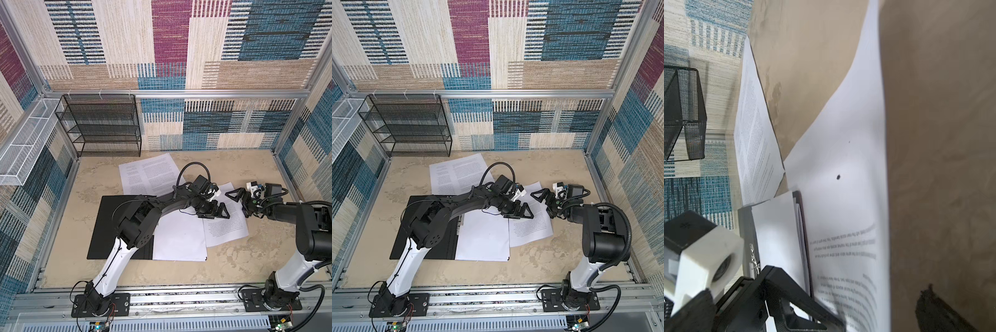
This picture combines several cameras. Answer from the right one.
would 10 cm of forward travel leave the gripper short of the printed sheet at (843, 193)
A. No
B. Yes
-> A
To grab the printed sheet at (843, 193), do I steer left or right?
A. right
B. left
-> A
